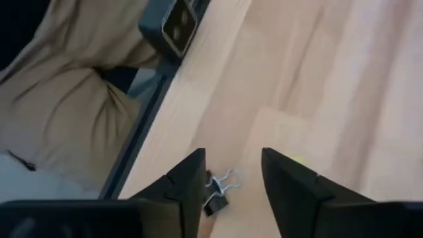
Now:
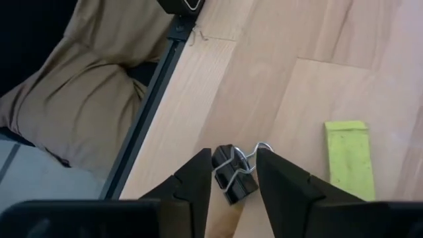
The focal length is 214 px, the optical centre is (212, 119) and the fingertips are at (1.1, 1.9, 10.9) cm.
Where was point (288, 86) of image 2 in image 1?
[253, 126]
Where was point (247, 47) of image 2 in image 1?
[223, 92]
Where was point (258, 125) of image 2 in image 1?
[230, 153]
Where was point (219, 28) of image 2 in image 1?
[200, 73]
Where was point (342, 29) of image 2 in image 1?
[293, 84]
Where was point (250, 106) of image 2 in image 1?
[224, 139]
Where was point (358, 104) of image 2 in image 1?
[299, 145]
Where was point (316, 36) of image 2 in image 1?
[275, 89]
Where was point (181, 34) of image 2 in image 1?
[168, 71]
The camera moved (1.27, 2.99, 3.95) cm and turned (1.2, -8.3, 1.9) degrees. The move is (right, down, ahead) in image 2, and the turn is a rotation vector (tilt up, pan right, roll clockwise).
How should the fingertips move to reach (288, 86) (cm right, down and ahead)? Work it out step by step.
Match in image 1: (253, 126)
Lens distortion: small
Corrected for the turn = (253, 126) rotated by (-1.2, 8.3, -1.9) degrees = (287, 129)
Shift in y = 129 - 86 = 43 px
Pixels from centre = 129 - 119 = 10 px
Depth = (focal length × move down - pixels from centre × move ahead) / shift = (214 × 2.99 - 10 × 3.95) / 43 = (639.86 - 39.5) / 43 = 600.36 / 43 = 14.0 cm
Right of the camera = (x - centre x) × depth / focal length = (288 - 212) × 14.0 / 214 = 5.0 cm
Down from the camera = (y - centre y) × depth / focal length = (86 - 119) × 14.0 / 214 = -2.2 cm
From the fingertips = (right, down, depth) - fingertips = (5.0, -2.2, 14.0) - (1.1, 1.9, 10.9) = (3.9, -4.1, 3.1) cm
If I closed now, would that point be between the fingertips? no
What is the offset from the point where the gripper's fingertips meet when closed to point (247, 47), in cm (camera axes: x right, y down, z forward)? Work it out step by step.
Match in image 1: (223, 92)
Lens distortion: small
Corrected for the turn = (223, 92) rotated by (-1.2, 8.3, -1.9) degrees = (254, 95)
Shift in y = 95 - 47 = 48 px
Pixels from centre = 95 - 119 = -24 px
Depth = (focal length × move down - pixels from centre × move ahead) / shift = (214 × 2.99 - (-24) × 3.95) / 48 = (639.86 - (-94.8)) / 48 = 734.66 / 48 = 15.3 cm
Right of the camera = (x - centre x) × depth / focal length = (247 - 212) × 15.3 / 214 = 2.5 cm
Down from the camera = (y - centre y) × depth / focal length = (47 - 119) × 15.3 / 214 = -5.1 cm
From the fingertips = (right, down, depth) - fingertips = (2.5, -5.1, 15.3) - (1.1, 1.9, 10.9) = (1.4, -7.0, 4.4) cm
If I closed now, would that point be between the fingertips? no
